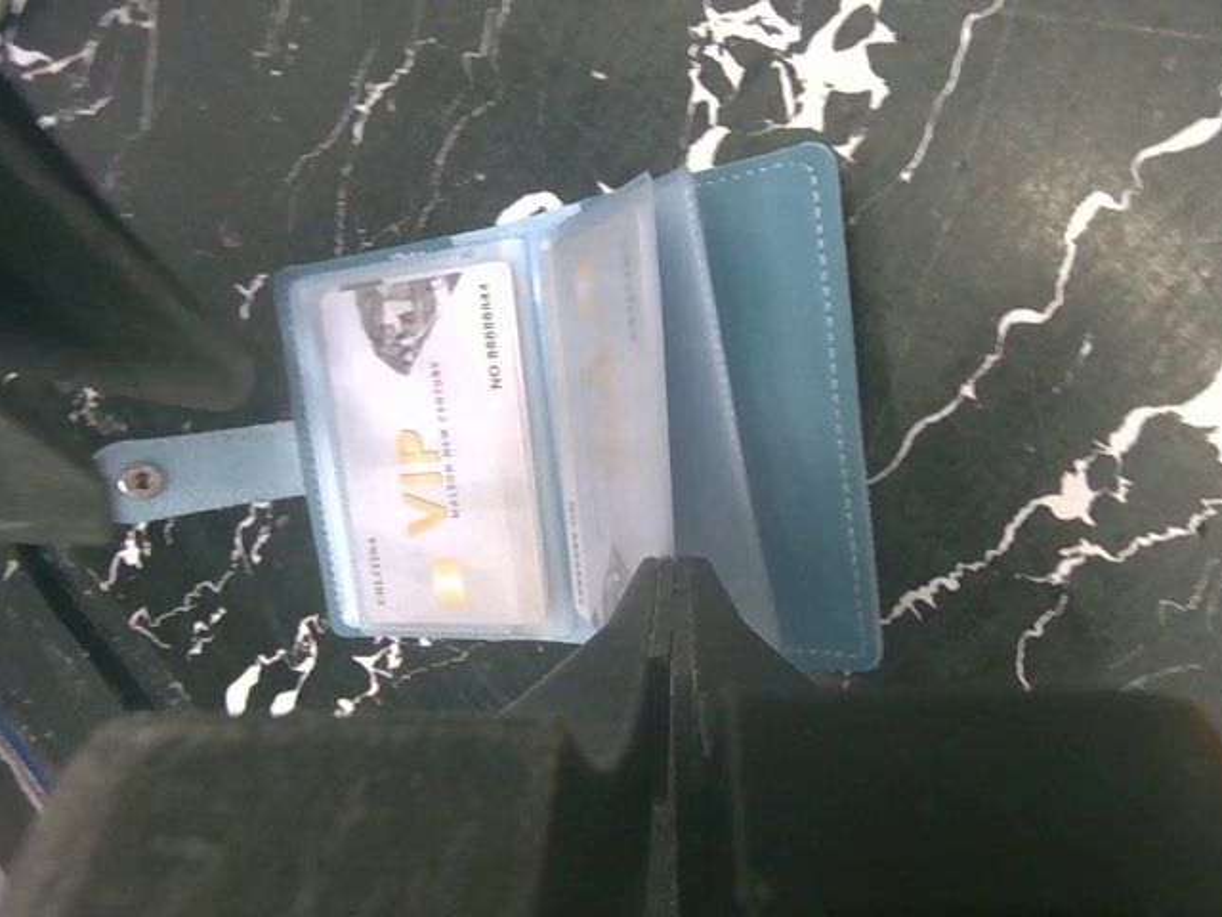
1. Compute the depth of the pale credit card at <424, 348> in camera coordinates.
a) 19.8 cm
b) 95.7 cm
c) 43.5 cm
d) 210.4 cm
a) 19.8 cm
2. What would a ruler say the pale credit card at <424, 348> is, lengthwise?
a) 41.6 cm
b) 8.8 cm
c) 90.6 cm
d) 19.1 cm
b) 8.8 cm
